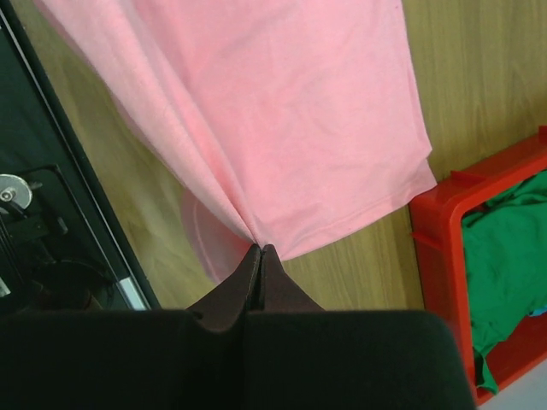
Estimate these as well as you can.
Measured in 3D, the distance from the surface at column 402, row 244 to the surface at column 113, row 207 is 31.5 cm.
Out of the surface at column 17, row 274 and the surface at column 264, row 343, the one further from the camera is the surface at column 17, row 274.
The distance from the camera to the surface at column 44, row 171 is 24.9 cm.
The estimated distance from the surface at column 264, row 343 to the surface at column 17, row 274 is 30.3 cm.
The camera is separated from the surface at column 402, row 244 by 39.9 cm.
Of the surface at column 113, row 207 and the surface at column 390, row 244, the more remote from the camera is the surface at column 390, row 244.
